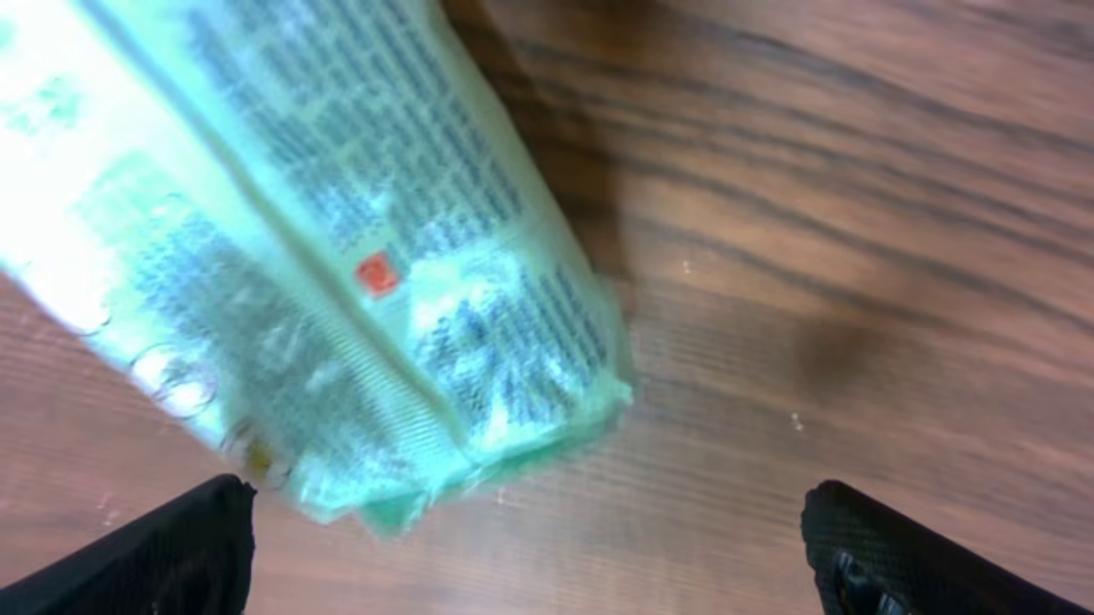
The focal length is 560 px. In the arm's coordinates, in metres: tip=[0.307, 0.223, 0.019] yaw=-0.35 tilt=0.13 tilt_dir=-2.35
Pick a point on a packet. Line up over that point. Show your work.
Packet: at (327, 257)
Going straight down, the gripper lands at: (549, 403)
Error right in the picture: about -0.029 m
Error up in the picture: about 0.045 m
Picture right, in the arm's axes = (cos(yaw), sin(yaw)) = (cos(-0.35), sin(-0.35)) = (0.939, -0.343)
Picture up, in the arm's axes = (-sin(yaw), cos(yaw)) = (0.343, 0.939)
Move = error right * picture right + error up * picture up = -0.029 * (0.939, -0.343) + 0.045 * (0.343, 0.939) = (-0.012, 0.052) m
Target = tip + move = (0.307, 0.223) + (-0.012, 0.052) = (0.295, 0.275) m
Distance to move = sqrt((-0.012)^2 + 0.052^2) = 0.053 m
Lined up to begin with (within 0.02 m)? 0.053 >= 0.02, so no
